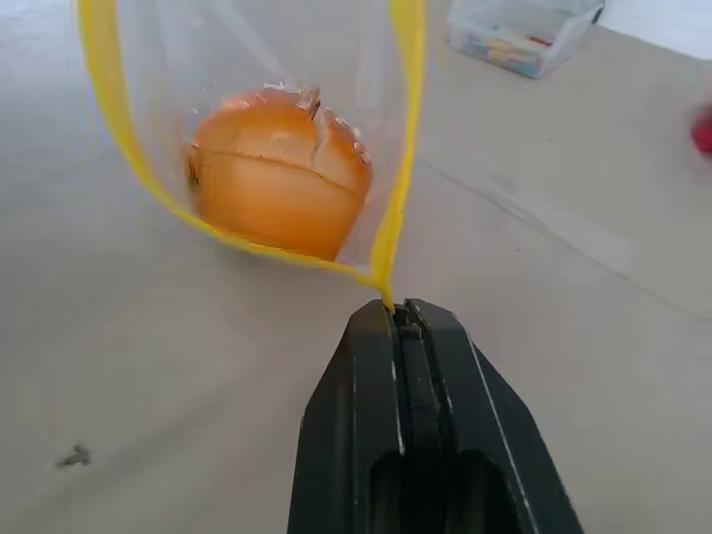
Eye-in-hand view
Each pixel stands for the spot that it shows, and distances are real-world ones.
> Please give distance of the spot at pixel <207, 397> from the spot at pixel <501, 409>. A rough figure will do. Use a full sentence.
In the real scene, the spot at pixel <207, 397> and the spot at pixel <501, 409> are separated by 0.10m, point to point.
> I'd like the distance from the camera to the orange snack near <278, 171>. A rough figure will do. Use a full sentence.
The orange snack near <278, 171> is at a depth of 0.13m.
> How far from the orange snack near <278, 171> is the spot at pixel <523, 58>? A rough figure will do. Use a full sentence.
The 3D distance between the spot at pixel <523, 58> and the orange snack near <278, 171> comes to 0.31m.
> whether the spot at pixel <501, 409> is farther from the viewer than the spot at pixel <101, 450>
No.
